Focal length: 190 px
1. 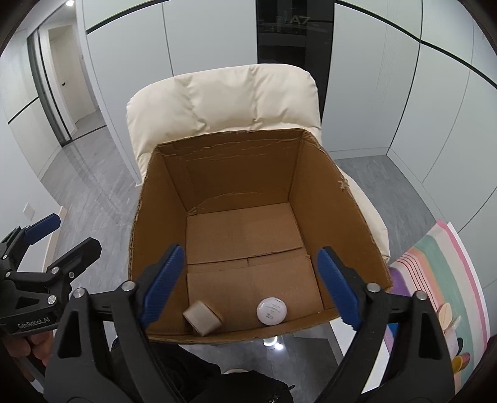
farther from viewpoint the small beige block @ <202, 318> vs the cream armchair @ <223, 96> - The cream armchair.
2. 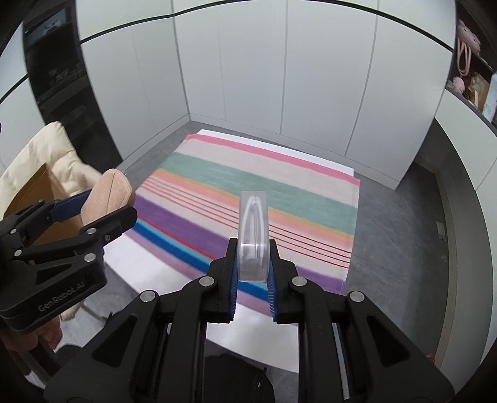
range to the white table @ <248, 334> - 10 inches.
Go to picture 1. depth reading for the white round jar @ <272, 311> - 12 inches.
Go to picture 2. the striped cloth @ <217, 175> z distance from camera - 20 inches.
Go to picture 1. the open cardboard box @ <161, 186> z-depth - 12 inches.
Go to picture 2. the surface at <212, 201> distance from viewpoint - 18 inches.
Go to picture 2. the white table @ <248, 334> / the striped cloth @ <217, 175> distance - 15 inches.
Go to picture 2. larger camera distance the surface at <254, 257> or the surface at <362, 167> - The surface at <362, 167>.
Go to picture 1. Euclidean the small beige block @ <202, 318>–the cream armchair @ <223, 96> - 19 inches.
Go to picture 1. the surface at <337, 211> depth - 10 inches.
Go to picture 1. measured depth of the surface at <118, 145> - 33 inches.
